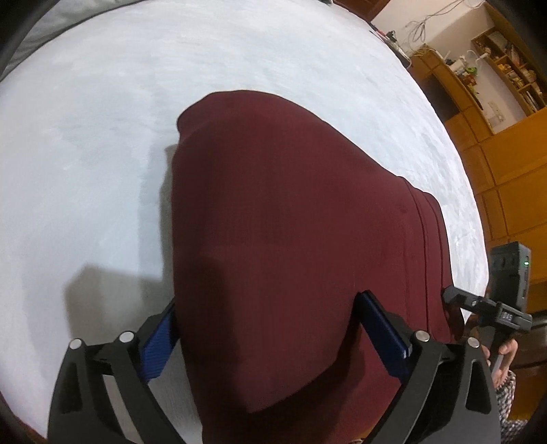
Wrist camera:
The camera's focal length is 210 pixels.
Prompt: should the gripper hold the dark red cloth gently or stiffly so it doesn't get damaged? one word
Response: gently

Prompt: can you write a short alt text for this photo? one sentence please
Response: a gripper reaches toward a bundled dark red garment on a white surface.

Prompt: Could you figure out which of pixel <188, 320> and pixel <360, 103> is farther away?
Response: pixel <360, 103>

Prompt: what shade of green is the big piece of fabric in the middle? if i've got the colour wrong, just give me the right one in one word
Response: maroon

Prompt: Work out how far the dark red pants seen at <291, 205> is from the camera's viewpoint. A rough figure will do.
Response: 11 cm

